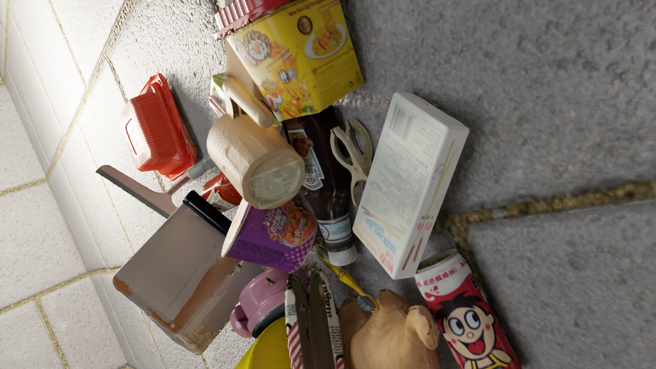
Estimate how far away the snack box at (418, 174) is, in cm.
44.1
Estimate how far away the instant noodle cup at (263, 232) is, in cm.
61.6
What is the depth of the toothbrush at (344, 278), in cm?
57.6
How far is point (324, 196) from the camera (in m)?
0.542
